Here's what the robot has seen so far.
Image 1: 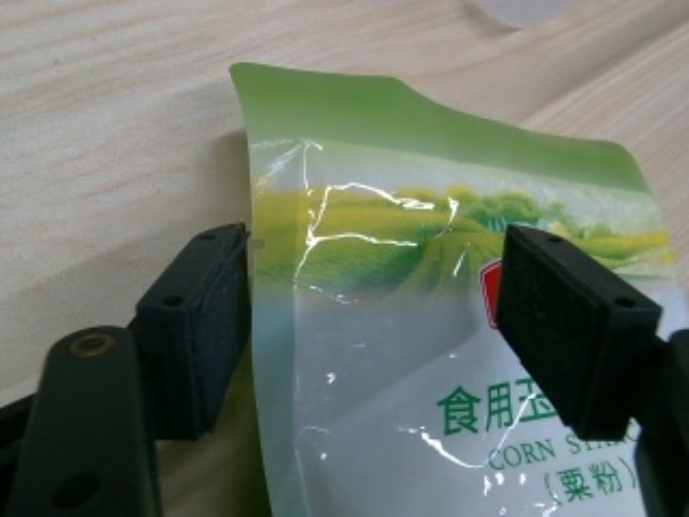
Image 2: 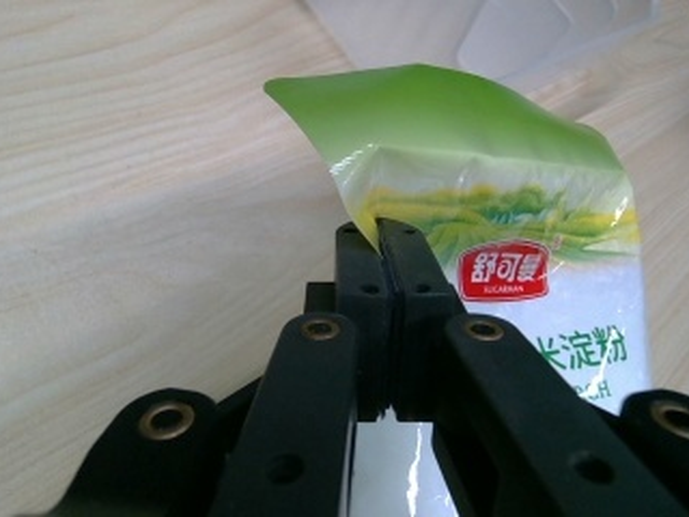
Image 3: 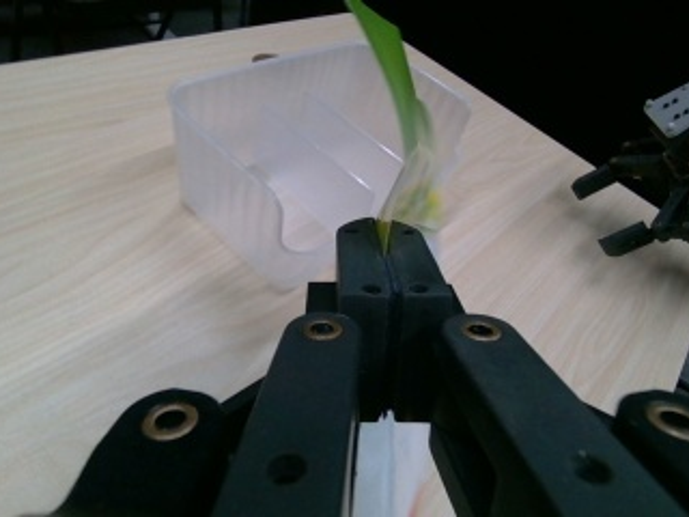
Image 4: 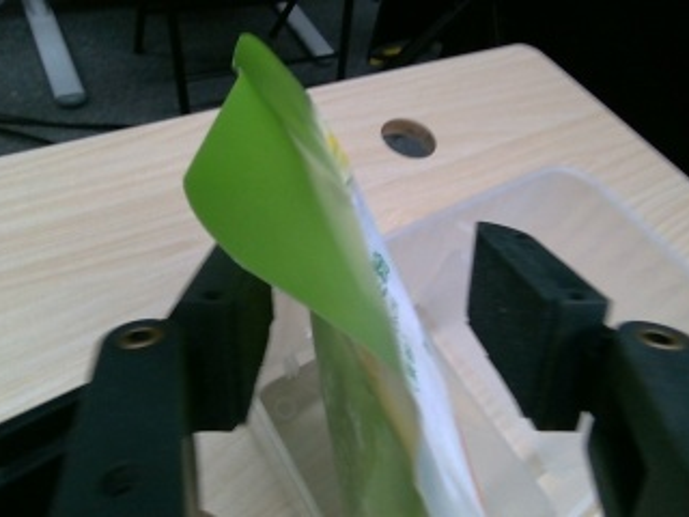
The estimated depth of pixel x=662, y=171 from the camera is 17.5 in.
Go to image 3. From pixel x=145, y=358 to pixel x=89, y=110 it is 9.9 in.
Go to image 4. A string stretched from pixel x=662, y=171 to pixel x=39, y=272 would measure 20.5 in.
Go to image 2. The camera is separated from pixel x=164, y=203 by 7.3 in.
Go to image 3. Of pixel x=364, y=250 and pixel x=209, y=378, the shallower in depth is pixel x=364, y=250.
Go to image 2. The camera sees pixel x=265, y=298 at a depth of 7.3 in.
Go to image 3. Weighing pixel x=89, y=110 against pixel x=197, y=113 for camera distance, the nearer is pixel x=197, y=113.
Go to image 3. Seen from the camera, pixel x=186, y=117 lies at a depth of 11.5 in.
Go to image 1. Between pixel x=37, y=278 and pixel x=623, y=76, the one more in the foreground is pixel x=37, y=278.
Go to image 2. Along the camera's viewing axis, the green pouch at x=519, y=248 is 5.2 in out.
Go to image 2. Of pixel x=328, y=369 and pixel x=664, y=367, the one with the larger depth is pixel x=664, y=367.
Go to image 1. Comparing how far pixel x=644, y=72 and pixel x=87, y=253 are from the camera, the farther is pixel x=644, y=72.
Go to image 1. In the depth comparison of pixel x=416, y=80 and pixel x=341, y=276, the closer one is pixel x=341, y=276.
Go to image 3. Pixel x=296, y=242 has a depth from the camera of 14.5 in.
